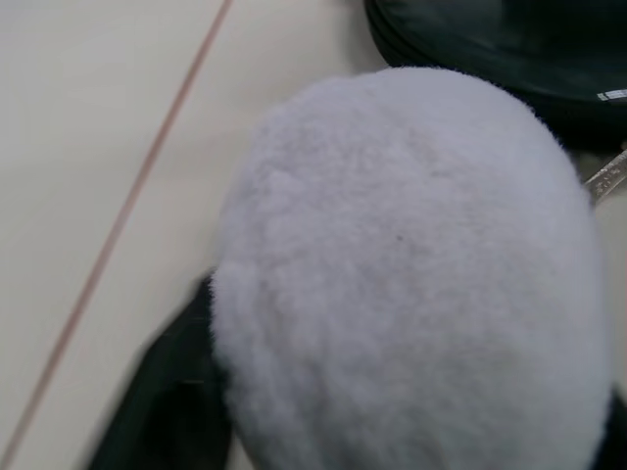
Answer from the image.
- estimated depth of point (335, 14): 16.9 cm
- straight-line distance point (335, 14) to point (231, 446): 17.2 cm
- distance camera to point (120, 278): 12.7 cm
